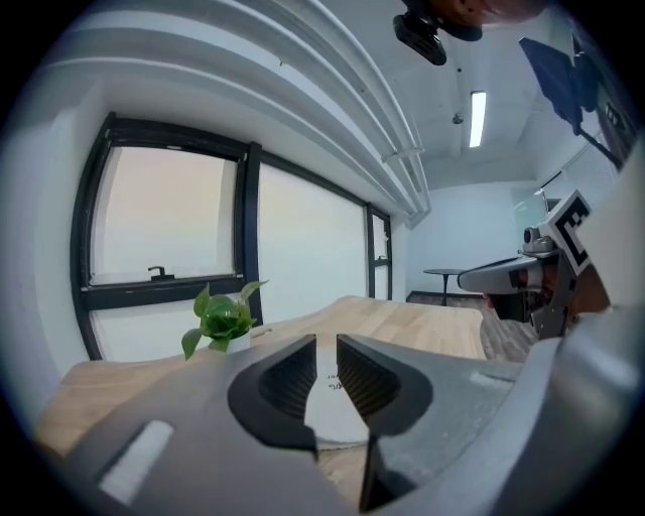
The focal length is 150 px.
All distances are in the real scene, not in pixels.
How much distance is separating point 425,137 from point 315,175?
8.444 feet

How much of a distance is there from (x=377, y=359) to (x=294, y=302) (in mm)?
1105

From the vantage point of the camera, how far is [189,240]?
0.630 m

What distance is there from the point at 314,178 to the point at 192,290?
120.0 centimetres

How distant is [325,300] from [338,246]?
0.560m

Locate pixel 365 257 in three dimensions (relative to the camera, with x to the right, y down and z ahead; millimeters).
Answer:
(571, -49, 1990)

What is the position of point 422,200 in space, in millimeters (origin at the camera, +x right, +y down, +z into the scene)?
(1745, -1068, 2274)

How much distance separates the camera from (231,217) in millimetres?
789

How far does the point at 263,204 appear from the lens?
93.7 cm

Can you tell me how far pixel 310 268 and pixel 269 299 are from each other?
432mm

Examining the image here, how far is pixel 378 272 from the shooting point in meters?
2.288

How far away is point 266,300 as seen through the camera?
3.097 feet

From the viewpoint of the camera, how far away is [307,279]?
122.7 cm

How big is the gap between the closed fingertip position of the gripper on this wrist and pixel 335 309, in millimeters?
671

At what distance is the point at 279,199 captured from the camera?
102.8cm

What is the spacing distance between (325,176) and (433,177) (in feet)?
9.531

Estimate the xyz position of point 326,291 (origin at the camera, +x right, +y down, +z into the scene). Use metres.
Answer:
(0.032, 0.284, 1.391)

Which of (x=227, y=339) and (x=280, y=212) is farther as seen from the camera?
(x=280, y=212)

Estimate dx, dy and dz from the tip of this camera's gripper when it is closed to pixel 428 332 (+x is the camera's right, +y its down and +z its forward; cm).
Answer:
(35.9, 19.2, 32.7)

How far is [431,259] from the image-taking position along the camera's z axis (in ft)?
8.791

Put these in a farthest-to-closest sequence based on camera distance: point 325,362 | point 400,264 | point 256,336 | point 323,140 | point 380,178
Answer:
point 400,264 → point 380,178 → point 323,140 → point 256,336 → point 325,362

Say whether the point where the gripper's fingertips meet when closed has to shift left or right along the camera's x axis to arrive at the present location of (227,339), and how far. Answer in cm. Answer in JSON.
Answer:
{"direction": "left", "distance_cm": 21.9}

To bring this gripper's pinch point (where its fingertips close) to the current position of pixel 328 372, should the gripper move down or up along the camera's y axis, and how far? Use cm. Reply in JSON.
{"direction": "down", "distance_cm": 20.5}

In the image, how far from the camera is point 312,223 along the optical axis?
1275mm

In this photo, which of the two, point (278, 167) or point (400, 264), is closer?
point (278, 167)

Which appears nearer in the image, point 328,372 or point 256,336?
point 328,372

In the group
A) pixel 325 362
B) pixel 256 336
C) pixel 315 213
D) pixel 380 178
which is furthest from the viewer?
pixel 380 178
